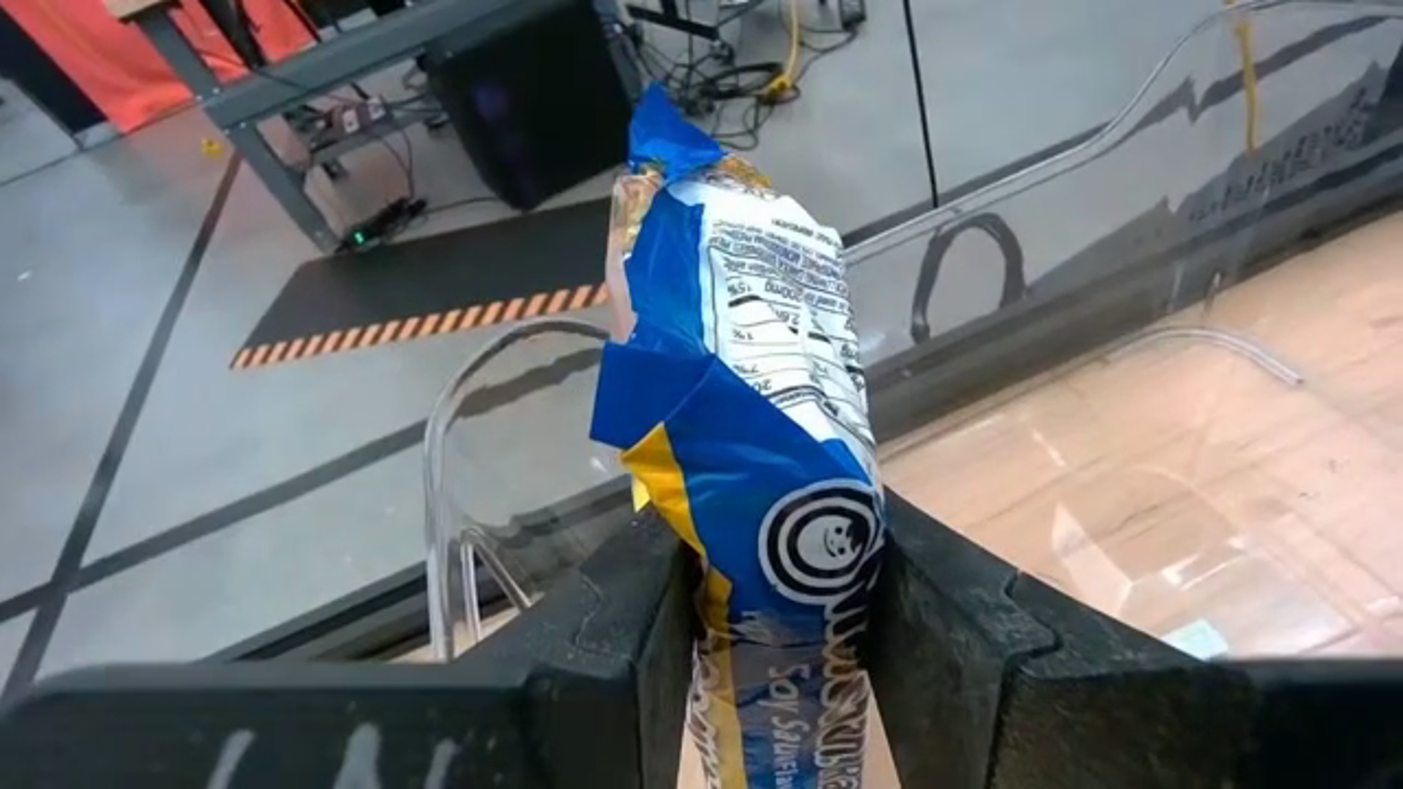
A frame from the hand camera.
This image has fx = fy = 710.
Prompt: To grasp the round logo, what opening width is needed?
Response: 1.4 cm

Prompt: How much distance separates the camera from the blue-and-yellow Maruchan noodle packet?
1. 8.0 cm 2. 4.2 cm
Response: 1

Prompt: How far from the blue-and-yellow Maruchan noodle packet at <733, 391> is the round logo at <820, 529>?
1. 3.1 cm 2. 1.9 cm 3. 5.2 cm 4. 8.7 cm
Response: 2

Prompt: Guess how far the round logo is from the lens.
1. 8.1 cm 2. 69.9 cm 3. 34.0 cm 4. 16.6 cm
Response: 1

